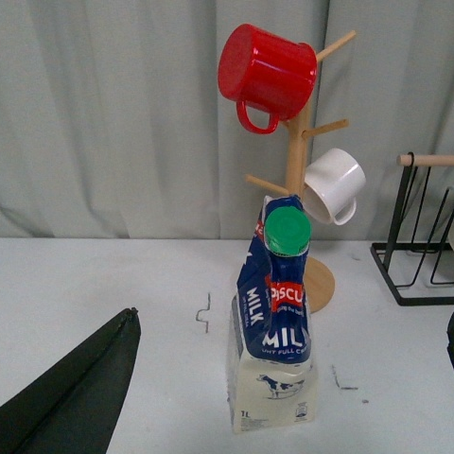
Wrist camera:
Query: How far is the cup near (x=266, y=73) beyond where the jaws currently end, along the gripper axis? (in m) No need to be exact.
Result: 0.27
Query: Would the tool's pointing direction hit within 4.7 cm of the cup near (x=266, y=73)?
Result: yes
